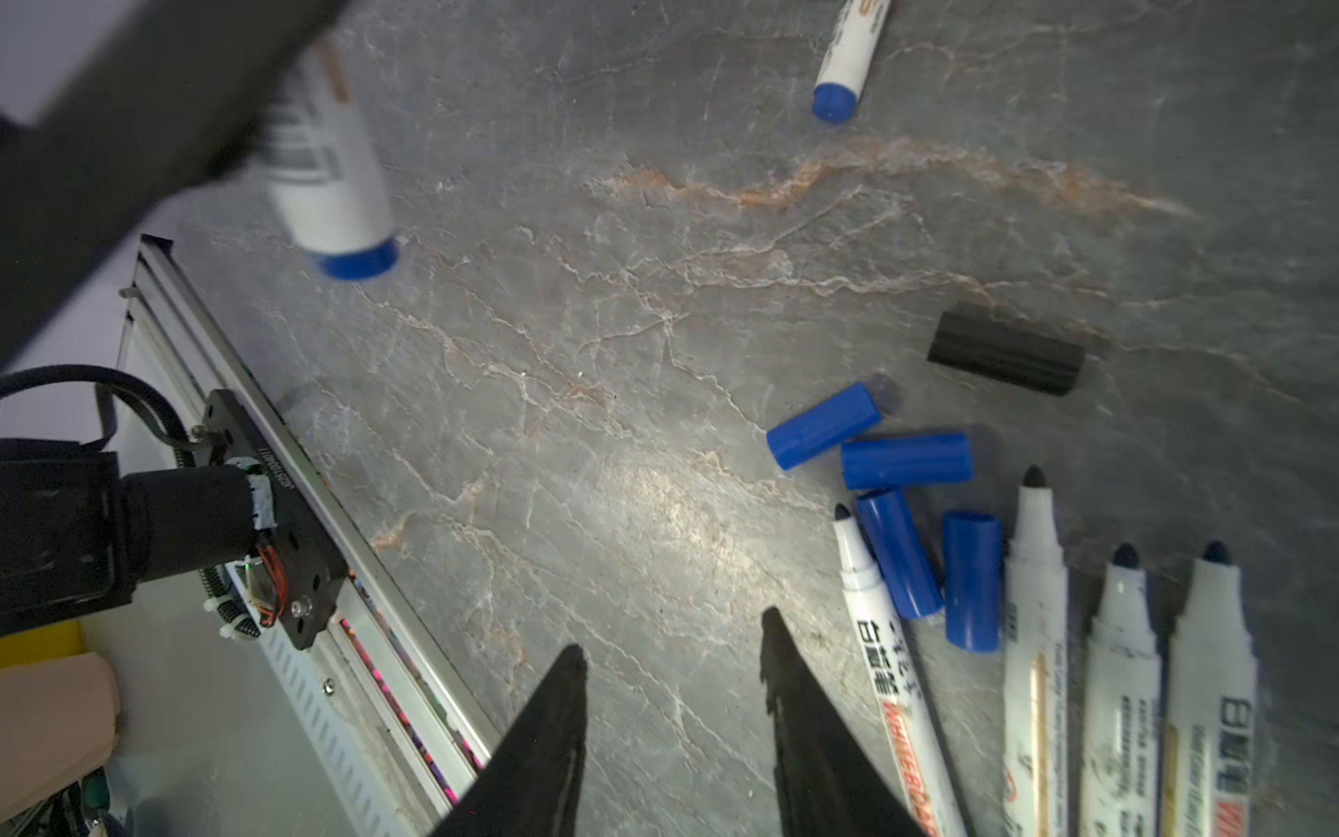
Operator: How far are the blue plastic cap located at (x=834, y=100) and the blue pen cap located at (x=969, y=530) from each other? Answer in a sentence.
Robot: Taking depth into account, the blue plastic cap located at (x=834, y=100) and the blue pen cap located at (x=969, y=530) are 12.5 centimeters apart.
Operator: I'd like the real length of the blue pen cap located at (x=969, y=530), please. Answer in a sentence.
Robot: Measured end to end, the blue pen cap located at (x=969, y=530) is approximately 3.6 centimeters.
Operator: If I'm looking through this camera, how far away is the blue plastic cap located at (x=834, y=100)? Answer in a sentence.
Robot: Seen from the camera, the blue plastic cap located at (x=834, y=100) lies at a depth of 14.5 centimeters.
